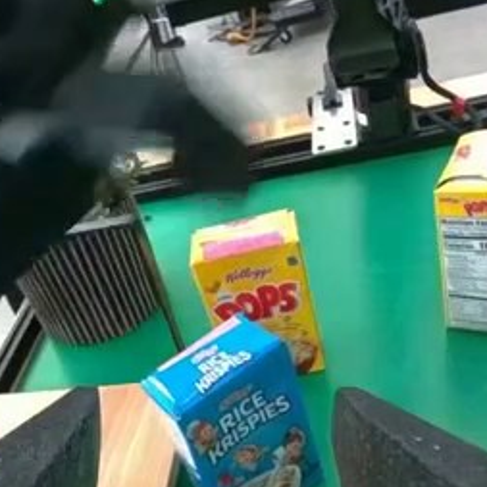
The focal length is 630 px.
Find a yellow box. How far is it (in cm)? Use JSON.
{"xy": [478, 191], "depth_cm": 38.2}
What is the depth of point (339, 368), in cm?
46.7
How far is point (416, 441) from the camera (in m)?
0.08
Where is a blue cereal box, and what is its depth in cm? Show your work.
Position in the image: (226, 393)
Opposite edges: (181, 459), (300, 395)
Size in pixels = √((300 − 181)² + (459 − 395)²) = 135 px
Real size ≈ 7.6 cm
Distance from the camera = focal length × real size / size in pixels = 630 × 7.6 / 135 = 35.5 cm
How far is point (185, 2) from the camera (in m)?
1.08
